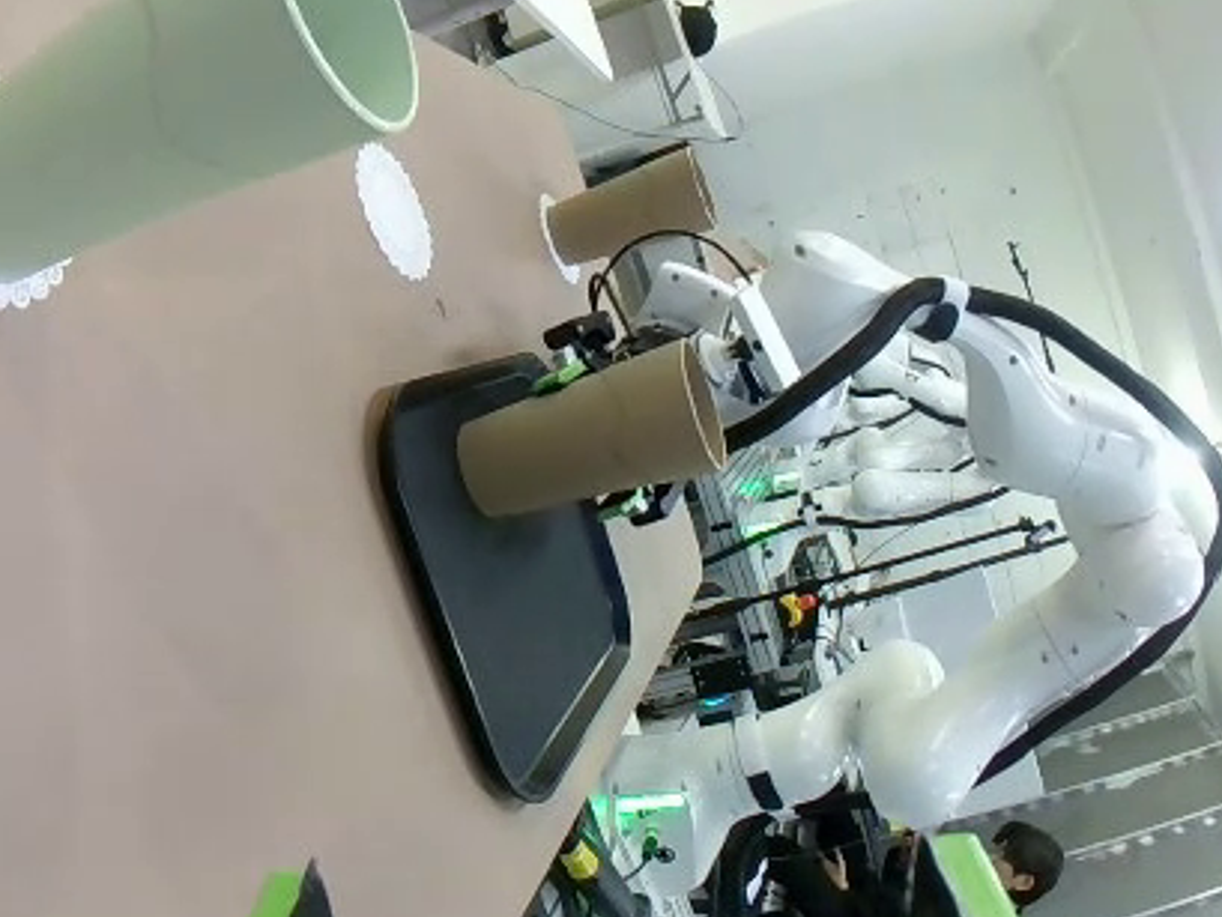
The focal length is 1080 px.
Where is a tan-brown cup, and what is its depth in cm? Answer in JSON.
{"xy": [628, 425], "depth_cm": 65.9}
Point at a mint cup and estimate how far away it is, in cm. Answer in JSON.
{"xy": [249, 58], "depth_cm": 25.8}
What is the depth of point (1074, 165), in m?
4.757
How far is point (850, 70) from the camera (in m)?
4.764
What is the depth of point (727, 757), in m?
1.176
